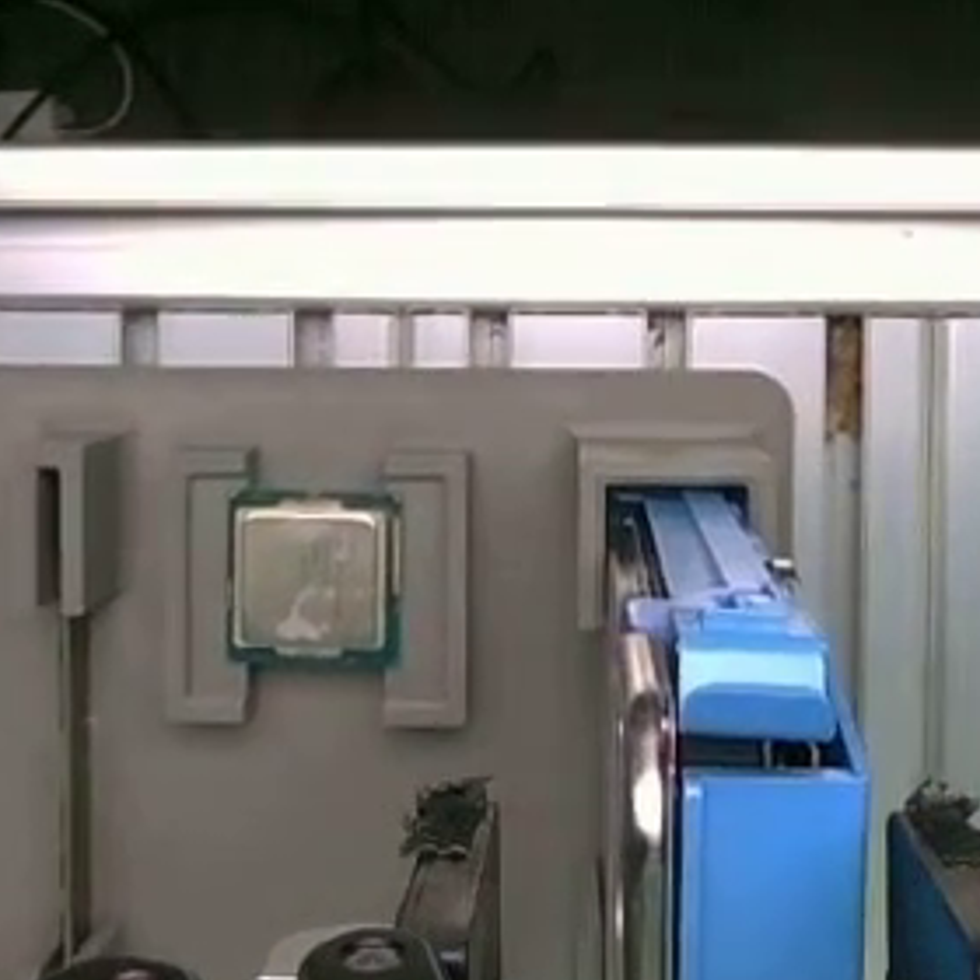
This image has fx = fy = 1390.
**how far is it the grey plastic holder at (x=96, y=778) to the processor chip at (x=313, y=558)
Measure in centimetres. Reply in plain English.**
From the grey plastic holder at (x=96, y=778) to the processor chip at (x=313, y=558) it is 7.5 centimetres.

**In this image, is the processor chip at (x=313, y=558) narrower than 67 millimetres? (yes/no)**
Yes

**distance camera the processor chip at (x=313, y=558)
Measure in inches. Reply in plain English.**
Along the camera's viewing axis, the processor chip at (x=313, y=558) is 11.6 inches out.

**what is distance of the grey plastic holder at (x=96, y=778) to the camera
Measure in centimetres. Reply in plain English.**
Relative to the camera, the grey plastic holder at (x=96, y=778) sits at a depth of 30.9 centimetres.

